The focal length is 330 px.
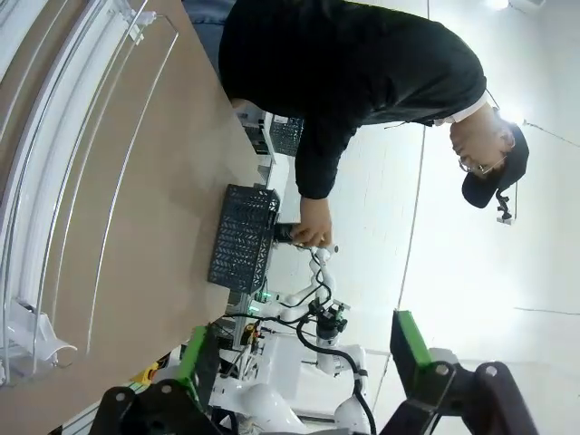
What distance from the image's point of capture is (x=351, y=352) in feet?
3.698

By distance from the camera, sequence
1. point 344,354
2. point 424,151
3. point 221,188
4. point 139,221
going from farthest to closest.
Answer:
1. point 424,151
2. point 344,354
3. point 221,188
4. point 139,221

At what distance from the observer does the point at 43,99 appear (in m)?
0.208

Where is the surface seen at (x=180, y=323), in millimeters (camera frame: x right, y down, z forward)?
(-271, 208, 717)

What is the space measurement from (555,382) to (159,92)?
611.8cm

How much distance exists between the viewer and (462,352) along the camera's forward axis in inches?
170.73

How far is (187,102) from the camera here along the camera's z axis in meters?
0.508

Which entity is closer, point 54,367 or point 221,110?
point 54,367

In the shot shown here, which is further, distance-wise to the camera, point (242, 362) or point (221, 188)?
point (242, 362)

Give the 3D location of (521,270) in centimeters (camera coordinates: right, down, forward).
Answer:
(348.3, 56.0, 423.2)

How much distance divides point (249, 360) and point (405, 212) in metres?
3.209

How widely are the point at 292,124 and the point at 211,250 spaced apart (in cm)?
72.5

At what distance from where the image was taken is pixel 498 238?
14.429 ft

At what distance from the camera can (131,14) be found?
278 mm

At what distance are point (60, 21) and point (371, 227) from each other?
4794 mm

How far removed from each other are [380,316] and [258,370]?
8.023ft

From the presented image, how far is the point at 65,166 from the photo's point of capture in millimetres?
265

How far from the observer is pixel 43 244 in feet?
0.825

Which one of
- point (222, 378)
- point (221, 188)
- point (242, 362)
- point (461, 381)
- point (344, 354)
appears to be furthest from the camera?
point (242, 362)

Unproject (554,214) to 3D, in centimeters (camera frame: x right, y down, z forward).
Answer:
(415.2, -32.2, 413.3)

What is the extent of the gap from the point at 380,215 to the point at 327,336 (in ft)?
12.780

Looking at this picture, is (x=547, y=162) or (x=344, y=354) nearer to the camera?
(x=344, y=354)

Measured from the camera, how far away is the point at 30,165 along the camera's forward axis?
0.216 metres
